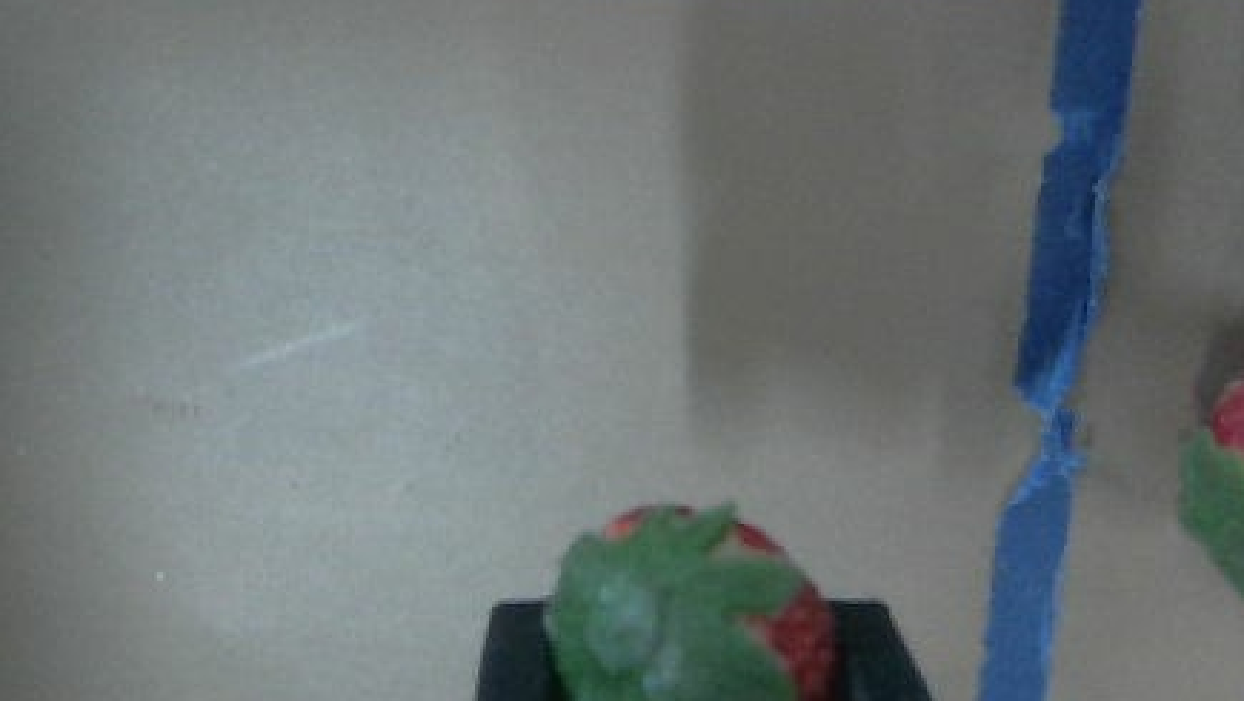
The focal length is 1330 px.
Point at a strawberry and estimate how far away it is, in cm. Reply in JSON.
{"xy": [693, 645], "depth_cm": 12.3}
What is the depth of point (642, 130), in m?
0.18
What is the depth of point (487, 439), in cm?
19.4
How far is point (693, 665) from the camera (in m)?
0.12
